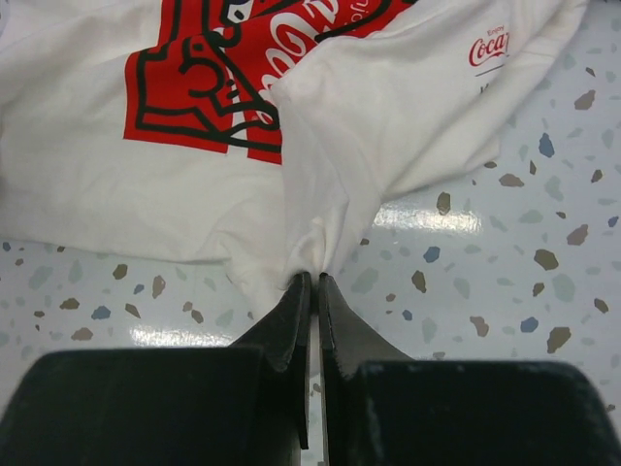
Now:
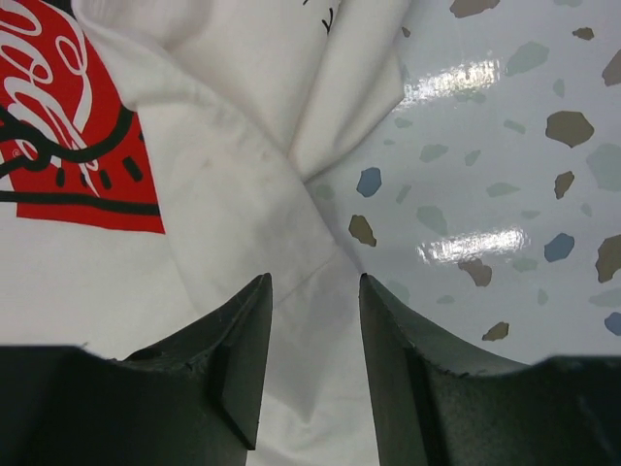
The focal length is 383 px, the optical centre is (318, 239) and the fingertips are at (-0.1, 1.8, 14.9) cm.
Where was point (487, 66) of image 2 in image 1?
[512, 213]
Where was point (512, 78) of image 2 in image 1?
[523, 224]
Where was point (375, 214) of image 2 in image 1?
[430, 274]
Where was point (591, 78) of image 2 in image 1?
[561, 237]
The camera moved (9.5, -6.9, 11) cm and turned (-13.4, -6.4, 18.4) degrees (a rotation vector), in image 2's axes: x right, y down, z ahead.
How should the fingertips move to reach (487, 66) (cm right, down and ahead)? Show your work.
In image 1: (512, 213)
Lens distortion: small
With the camera's turn undone = (512, 213) rotated by (13.4, 6.4, -18.4) degrees = (548, 39)
Parallax in x = 548 - 487 = 61 px
Pixels from centre = 548 - 318 = 230 px
Depth = (focal length · move right - pixels from centre · move ahead) / parallax = (383 · 9.5 - 230 · 11) / 61 = (3638.5 - 2530) / 61 = 1108.5 / 61 = 18.2 cm
Right of the camera ≈ 8.2 cm
Down from the camera ≈ -8.3 cm
From the fingertips = (right, down, depth) - fingertips = (8.2, -8.3, 18.2) - (-0.1, 1.8, 14.9) = (8.3, -10.1, 3.3) cm
Between the fingers? no
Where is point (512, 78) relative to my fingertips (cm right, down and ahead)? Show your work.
In image 1: (523, 224)
Lens distortion: small
With the camera's turn undone = (523, 224) rotated by (13.4, 6.4, -18.4) degrees = (563, 47)
Parallax in x = 563 - 512 = 51 px
Pixels from centre = 563 - 318 = 245 px
Depth = (focal length · move right - pixels from centre · move ahead) / parallax = (383 · 9.5 - 245 · 11) / 51 = (3638.5 - 2695) / 51 = 943.5 / 51 = 18.5 cm
Right of the camera ≈ 9.6 cm
Down from the camera ≈ -7.8 cm
From the fingertips = (right, down, depth) - fingertips = (9.6, -7.8, 18.5) - (-0.1, 1.8, 14.9) = (9.7, -9.6, 3.6) cm
Between the fingers? no
